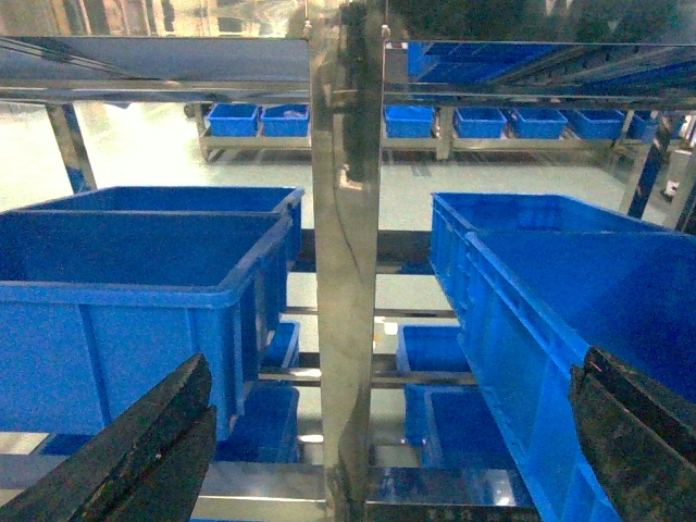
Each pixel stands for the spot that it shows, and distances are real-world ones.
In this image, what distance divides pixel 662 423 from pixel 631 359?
2.103ft

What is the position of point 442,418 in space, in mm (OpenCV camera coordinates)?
(177, 311, 930)

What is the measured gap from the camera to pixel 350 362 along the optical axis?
315mm

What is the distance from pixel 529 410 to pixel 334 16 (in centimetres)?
36.0

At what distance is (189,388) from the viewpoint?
0.091m

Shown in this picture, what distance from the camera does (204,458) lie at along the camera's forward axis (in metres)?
0.097

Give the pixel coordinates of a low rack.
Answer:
[435,119]

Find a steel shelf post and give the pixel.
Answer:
[347, 273]

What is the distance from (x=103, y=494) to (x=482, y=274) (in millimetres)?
506

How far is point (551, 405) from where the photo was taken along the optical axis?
35.5 cm

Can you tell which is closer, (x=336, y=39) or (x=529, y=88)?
(x=336, y=39)

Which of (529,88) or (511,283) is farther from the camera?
(529,88)

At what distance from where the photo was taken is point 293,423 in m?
0.965

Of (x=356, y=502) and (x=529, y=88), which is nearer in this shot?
(x=356, y=502)

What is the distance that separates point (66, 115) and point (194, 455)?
1.142 meters

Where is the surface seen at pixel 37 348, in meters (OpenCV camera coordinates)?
(-0.307, 0.074, 0.418)

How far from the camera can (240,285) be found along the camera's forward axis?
0.420 metres

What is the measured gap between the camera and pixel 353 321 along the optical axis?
296 mm

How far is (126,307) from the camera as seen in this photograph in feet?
1.299
